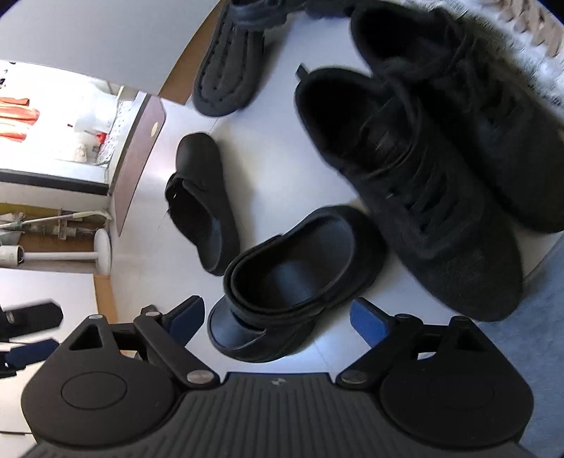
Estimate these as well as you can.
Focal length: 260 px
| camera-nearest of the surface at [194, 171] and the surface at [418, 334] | The surface at [418, 334]. |
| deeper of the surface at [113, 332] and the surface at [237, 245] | The surface at [237, 245]. |
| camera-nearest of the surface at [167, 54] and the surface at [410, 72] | The surface at [410, 72]. |
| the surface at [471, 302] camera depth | 0.170 m. |
